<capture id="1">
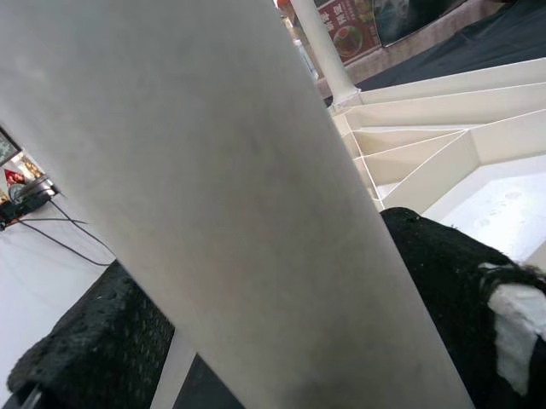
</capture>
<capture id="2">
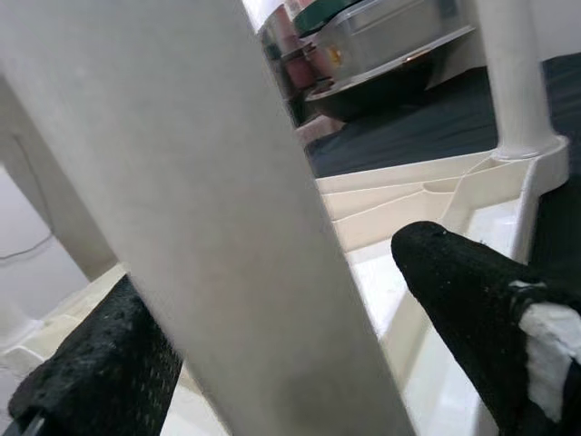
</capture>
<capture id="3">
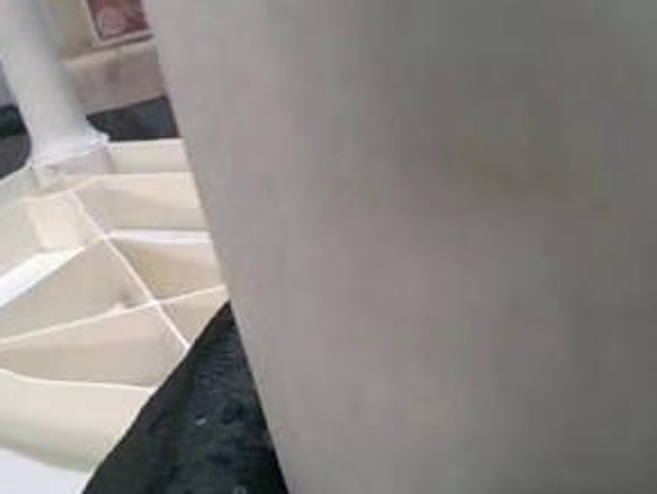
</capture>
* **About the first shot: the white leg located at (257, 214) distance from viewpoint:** 2 inches
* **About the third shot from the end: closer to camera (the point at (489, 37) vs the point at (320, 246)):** the point at (320, 246)
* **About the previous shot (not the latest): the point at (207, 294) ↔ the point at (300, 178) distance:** 1 inch
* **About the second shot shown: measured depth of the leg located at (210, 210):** 2 inches
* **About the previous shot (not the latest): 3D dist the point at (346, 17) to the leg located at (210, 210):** 35 inches
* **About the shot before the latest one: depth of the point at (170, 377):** 3 inches
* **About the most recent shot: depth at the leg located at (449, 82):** 2 inches
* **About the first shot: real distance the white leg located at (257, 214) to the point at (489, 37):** 27 inches
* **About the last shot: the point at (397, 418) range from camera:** 2 inches
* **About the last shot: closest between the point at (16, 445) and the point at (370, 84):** the point at (370, 84)
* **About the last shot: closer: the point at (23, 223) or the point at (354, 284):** the point at (354, 284)
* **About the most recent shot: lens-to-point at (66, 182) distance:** 20 inches
